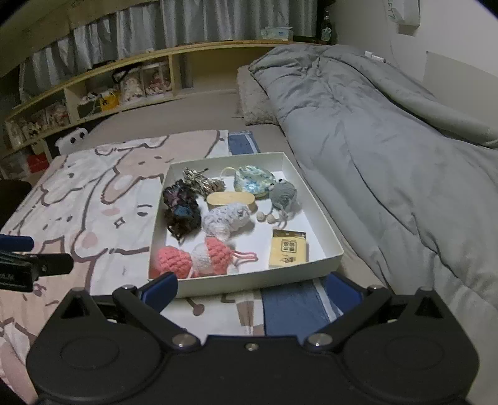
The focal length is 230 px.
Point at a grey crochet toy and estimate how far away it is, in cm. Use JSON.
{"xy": [283, 194], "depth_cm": 41.4}
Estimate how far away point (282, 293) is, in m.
0.31
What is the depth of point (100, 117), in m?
1.07
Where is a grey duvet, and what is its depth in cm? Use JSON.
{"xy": [389, 149], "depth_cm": 36.6}
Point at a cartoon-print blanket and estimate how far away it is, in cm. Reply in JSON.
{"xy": [94, 199], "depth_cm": 47.7}
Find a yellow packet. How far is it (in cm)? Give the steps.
Position in the image: (287, 250)
Edges: (270, 248), (308, 251)
Size in the image = √((308 − 270)² + (251 − 248)²) = 38 px
Actual size ≈ 5.6 cm
Distance = focal length × actual size ÷ size in the image = 230 × 5.6 ÷ 38 = 33.9 cm
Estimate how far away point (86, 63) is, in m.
0.99
